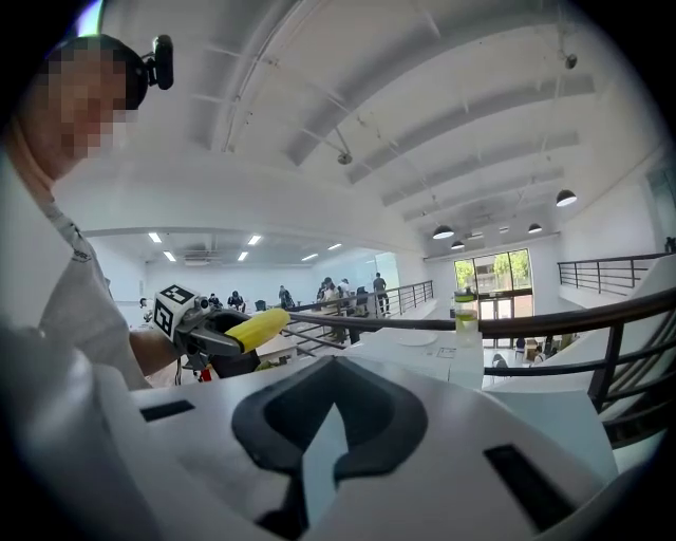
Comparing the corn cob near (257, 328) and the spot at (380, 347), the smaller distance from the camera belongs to the corn cob near (257, 328).
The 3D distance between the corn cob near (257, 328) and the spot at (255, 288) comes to 6.2 meters.
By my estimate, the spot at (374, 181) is 3.5 meters from the camera.
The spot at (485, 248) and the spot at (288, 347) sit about 7.0 meters from each other.
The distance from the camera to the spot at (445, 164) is 2.8 meters.
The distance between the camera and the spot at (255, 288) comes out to 5.6 meters.
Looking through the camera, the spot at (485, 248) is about 4.7 meters away.
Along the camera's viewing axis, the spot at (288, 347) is 1.3 meters out.
